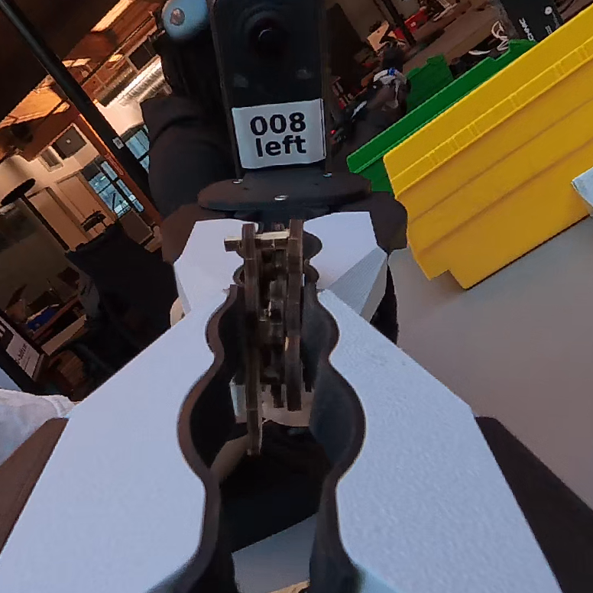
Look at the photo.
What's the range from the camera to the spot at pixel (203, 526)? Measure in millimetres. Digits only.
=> 74
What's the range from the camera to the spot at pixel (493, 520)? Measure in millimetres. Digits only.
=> 77
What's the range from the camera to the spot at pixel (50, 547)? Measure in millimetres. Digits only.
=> 71
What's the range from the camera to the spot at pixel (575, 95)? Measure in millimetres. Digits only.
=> 453
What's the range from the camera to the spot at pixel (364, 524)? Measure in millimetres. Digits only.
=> 75
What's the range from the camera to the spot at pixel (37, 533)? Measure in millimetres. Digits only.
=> 73
